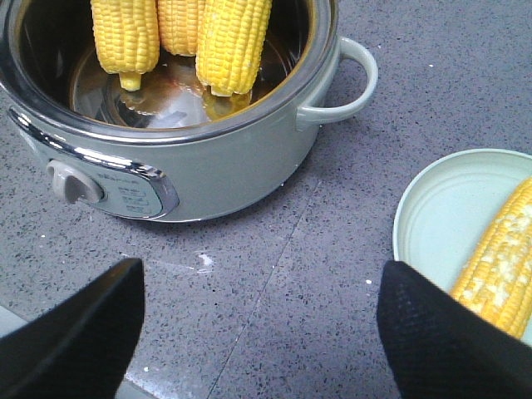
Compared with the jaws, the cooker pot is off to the left.
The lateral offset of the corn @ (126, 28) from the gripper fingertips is 10.2 cm left.
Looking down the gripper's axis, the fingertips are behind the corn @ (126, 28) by 22.7 cm.
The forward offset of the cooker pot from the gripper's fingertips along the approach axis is 14.5 cm.
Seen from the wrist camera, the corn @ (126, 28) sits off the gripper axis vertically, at 7.0 cm up.
